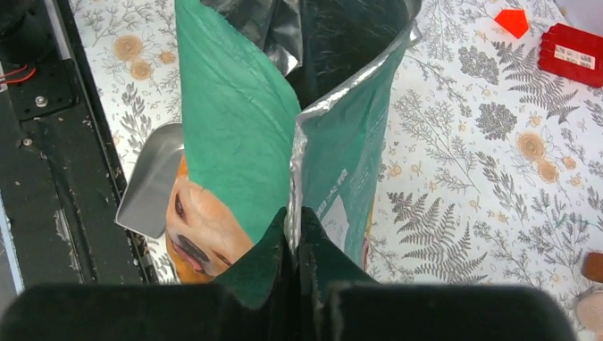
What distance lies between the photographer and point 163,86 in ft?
1.682

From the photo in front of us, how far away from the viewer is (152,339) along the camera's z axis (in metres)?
0.030

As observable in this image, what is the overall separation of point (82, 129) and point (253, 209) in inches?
16.67

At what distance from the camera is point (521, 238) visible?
501 mm

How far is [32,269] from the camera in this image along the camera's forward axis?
0.429 metres

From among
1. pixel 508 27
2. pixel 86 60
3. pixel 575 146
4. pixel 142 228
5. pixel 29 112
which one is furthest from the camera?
pixel 508 27

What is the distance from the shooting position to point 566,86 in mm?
577

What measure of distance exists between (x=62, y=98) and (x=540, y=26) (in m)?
0.706

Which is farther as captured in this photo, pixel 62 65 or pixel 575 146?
pixel 575 146

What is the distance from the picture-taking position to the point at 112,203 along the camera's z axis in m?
0.462

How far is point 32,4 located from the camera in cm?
42.0

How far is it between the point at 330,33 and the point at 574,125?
54.4 centimetres

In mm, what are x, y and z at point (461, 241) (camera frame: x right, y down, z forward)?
(203, 90, 492)

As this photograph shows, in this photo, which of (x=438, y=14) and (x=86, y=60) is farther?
(x=438, y=14)

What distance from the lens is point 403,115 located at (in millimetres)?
536

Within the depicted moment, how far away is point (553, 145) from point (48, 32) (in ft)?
2.341

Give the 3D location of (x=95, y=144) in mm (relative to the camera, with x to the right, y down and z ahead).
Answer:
(-260, -33, 481)

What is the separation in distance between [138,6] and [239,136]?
0.501m

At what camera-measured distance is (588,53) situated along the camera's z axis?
569 millimetres

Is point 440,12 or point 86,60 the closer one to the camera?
point 86,60

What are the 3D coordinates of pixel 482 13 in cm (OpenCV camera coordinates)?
(28.4, -24.6, 60.1)

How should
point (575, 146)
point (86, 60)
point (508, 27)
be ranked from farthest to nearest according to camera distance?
point (508, 27) > point (575, 146) > point (86, 60)

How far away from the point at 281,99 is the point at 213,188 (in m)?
0.052
